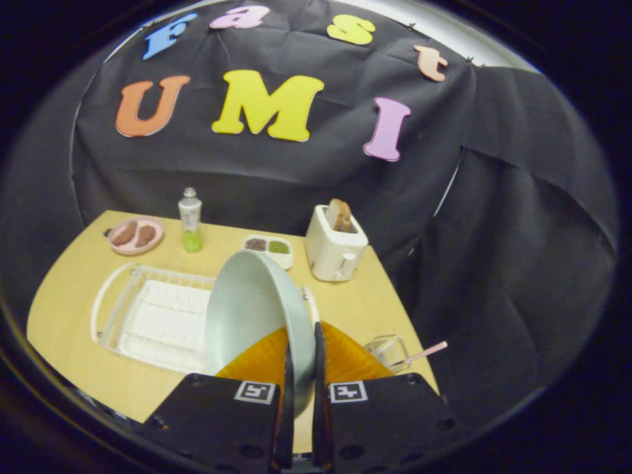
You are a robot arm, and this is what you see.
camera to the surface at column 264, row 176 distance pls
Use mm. Approx. 728mm
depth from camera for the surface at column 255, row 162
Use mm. Approx. 690mm
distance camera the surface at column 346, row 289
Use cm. Approx. 61.3cm
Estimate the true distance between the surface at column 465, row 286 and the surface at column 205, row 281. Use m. Approx. 0.887m
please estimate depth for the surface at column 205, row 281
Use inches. Approx. 17.5in
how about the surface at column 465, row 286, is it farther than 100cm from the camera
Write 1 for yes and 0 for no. 0
